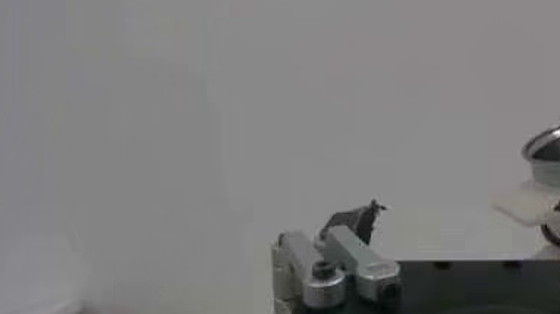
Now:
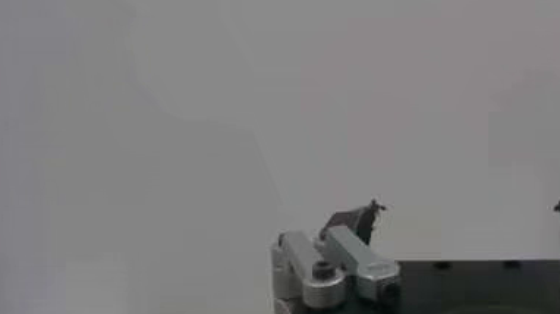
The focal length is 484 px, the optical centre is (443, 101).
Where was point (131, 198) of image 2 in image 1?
[76, 163]
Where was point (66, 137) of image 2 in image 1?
out of view
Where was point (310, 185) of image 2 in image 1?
[266, 136]
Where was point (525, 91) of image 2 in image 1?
[479, 27]
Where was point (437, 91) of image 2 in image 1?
[391, 32]
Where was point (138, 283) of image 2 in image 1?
[93, 250]
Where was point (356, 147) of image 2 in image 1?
[312, 94]
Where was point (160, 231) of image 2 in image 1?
[112, 194]
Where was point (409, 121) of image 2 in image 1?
[364, 64]
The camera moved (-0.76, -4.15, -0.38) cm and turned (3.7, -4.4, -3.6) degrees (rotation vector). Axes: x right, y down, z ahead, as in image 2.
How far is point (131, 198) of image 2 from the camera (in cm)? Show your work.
Same point in image 1: (76, 163)
Lens distortion: too large to triangulate
Estimated depth ≈ 66.9 cm
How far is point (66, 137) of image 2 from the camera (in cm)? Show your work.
Same point in image 1: out of view, so can't triangulate
Estimated depth ≈ 65.7 cm
